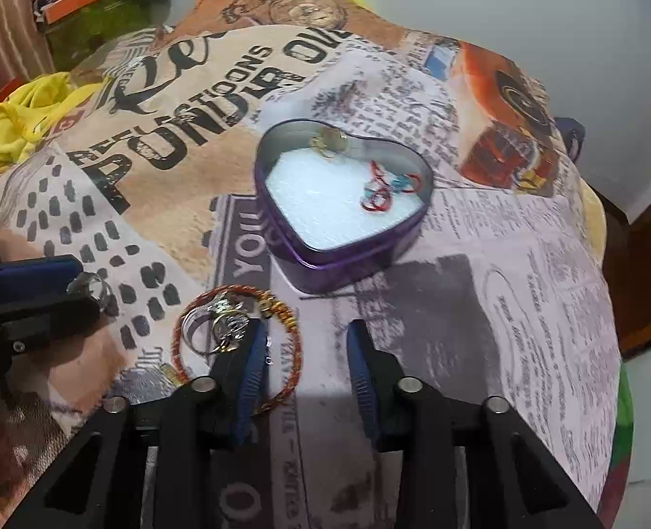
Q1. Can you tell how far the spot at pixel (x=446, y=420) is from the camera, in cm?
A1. 6.7

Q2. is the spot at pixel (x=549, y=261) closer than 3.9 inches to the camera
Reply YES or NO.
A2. NO

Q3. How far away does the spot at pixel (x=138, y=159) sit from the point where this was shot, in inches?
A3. 5.5

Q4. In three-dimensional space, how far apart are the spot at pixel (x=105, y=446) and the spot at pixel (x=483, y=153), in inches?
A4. 11.5

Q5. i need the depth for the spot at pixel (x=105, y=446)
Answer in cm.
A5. 4.2

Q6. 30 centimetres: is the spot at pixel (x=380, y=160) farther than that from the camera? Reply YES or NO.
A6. NO

